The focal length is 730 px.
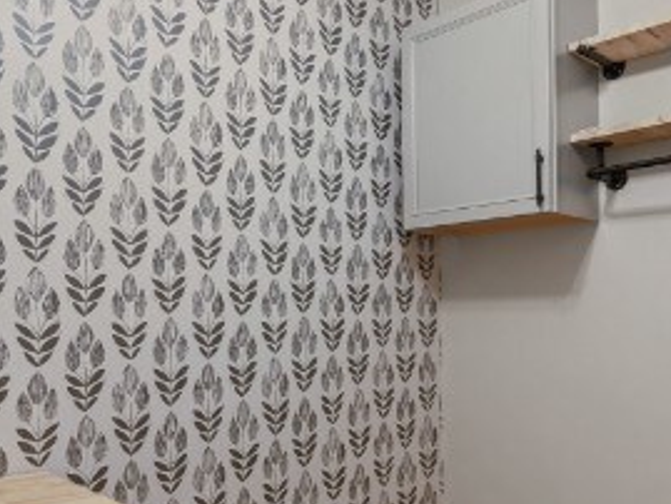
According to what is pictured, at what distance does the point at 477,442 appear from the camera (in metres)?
2.73

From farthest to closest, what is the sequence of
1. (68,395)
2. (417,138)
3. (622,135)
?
(417,138)
(622,135)
(68,395)

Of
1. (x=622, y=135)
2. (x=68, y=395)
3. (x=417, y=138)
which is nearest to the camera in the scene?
(x=68, y=395)

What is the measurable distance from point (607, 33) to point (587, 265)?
72 centimetres

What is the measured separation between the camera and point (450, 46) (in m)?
2.59

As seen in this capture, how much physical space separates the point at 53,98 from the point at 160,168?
337 mm

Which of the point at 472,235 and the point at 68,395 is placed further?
the point at 472,235

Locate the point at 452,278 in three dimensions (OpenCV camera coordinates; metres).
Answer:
(0.45, 0.11, 2.86)

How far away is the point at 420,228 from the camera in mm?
2650

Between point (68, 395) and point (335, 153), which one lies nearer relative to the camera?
point (68, 395)

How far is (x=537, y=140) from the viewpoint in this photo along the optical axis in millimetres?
2322

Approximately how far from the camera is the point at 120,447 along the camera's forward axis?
192 cm

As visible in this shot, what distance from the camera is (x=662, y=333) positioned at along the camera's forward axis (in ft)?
7.41

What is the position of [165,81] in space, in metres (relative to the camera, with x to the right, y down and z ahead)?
(-0.48, -0.48, 2.11)

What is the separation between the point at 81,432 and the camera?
1.85m

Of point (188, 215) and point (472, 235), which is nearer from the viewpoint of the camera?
point (188, 215)

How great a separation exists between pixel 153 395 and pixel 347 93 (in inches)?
50.0

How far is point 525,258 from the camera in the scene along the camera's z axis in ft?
8.61

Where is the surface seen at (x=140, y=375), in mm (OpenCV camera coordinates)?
(-537, 343, 1976)

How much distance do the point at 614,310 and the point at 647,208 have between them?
330 millimetres

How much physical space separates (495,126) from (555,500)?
127 cm

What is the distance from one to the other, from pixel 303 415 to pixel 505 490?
0.83m

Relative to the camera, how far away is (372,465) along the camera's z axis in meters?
2.58
